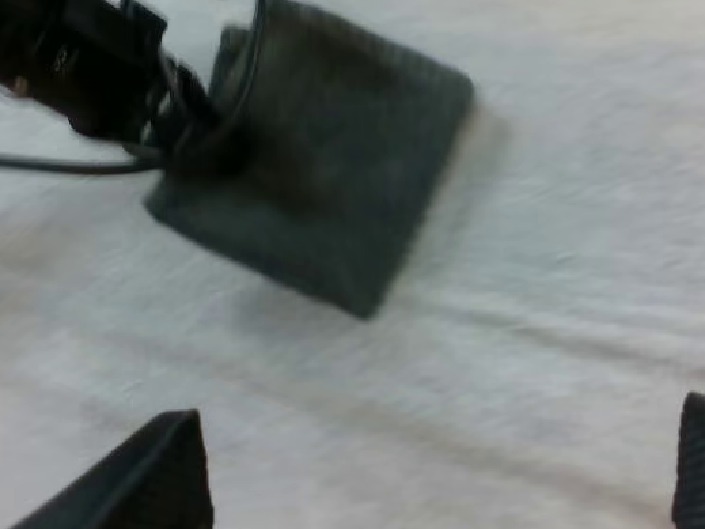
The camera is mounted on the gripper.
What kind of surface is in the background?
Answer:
A whitish, slightly wrinkled-looking surface
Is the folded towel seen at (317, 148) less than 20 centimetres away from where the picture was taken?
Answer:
No.
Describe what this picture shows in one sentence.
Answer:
A blurry view looks down at a dark, roughly square piece of what looks like folded cloth on a pale surface, with a black robot arm and cable reaching over it and dark gripper tips at the bottom edges.
